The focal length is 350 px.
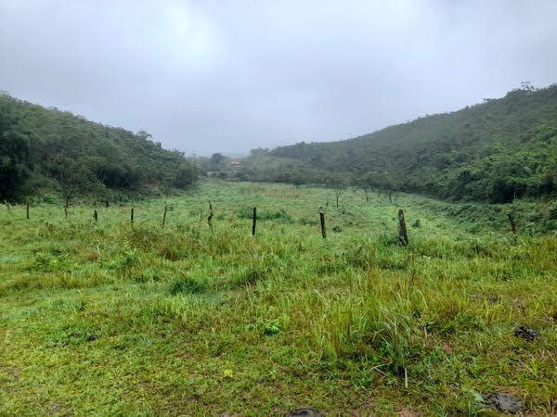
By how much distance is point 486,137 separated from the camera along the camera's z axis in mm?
75688

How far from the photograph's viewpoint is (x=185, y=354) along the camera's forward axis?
440 centimetres

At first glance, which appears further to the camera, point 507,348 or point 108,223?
point 108,223

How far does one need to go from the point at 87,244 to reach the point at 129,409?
28.7ft

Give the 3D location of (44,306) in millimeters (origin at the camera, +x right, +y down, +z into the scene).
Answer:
(-4012, 1676, 6023)

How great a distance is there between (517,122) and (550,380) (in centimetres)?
8814

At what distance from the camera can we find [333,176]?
71.4 m

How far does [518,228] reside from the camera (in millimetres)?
24391

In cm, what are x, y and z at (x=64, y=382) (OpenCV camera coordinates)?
(-233, 190, 384)

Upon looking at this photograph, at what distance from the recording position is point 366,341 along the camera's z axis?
427cm

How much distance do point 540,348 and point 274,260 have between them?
5324 mm

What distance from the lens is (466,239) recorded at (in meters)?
11.2

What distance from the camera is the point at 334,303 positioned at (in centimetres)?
522

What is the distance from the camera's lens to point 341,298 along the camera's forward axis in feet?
18.4

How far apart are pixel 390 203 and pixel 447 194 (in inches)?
417

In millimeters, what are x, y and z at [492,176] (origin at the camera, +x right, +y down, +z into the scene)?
(24641, -3688, 40531)

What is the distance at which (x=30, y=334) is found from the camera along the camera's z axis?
197 inches

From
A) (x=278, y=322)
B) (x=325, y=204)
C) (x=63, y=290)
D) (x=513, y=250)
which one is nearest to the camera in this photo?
(x=278, y=322)

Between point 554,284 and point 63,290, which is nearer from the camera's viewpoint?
point 554,284

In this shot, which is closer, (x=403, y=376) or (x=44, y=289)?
(x=403, y=376)

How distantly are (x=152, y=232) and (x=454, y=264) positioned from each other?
29.7 ft

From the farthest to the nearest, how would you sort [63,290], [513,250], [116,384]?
[513,250]
[63,290]
[116,384]

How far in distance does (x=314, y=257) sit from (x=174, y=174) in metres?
57.3
